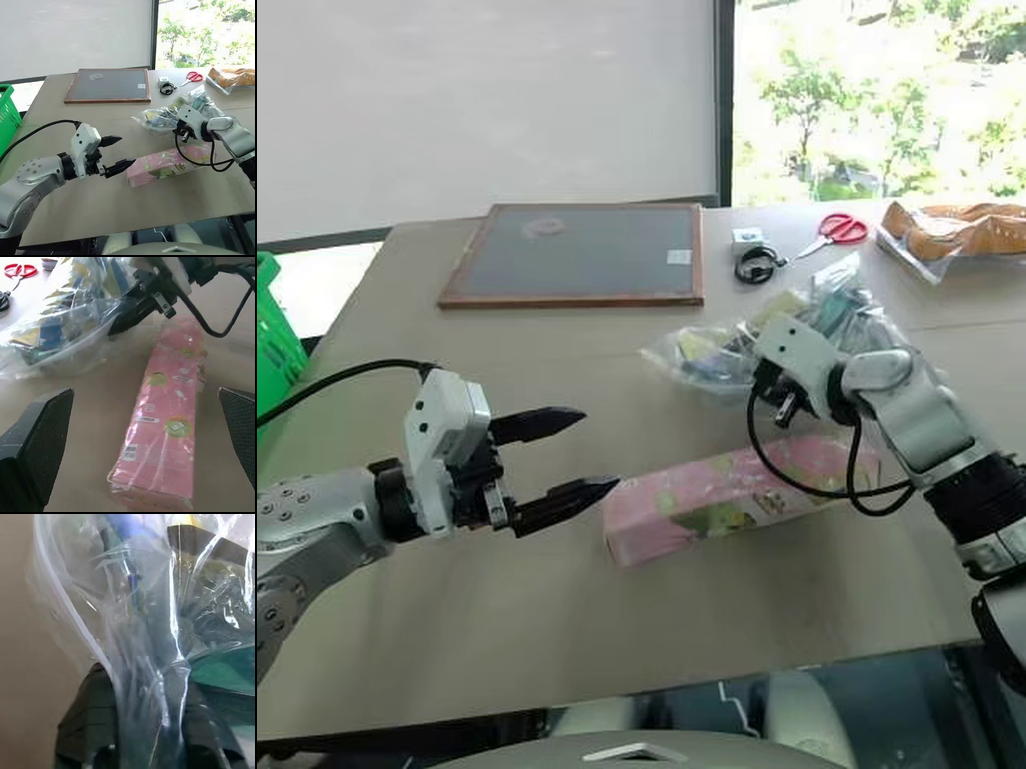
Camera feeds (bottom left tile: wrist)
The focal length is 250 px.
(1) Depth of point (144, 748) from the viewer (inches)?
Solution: Roughly 2.5 in.
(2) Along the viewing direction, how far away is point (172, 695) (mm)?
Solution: Around 66 mm.
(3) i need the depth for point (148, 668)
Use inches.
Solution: Its depth is about 2.7 in.
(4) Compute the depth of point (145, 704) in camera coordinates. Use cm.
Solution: Around 6.7 cm.
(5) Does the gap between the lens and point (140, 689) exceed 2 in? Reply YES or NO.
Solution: YES
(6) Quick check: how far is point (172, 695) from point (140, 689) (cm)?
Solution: Close to 0.8 cm.
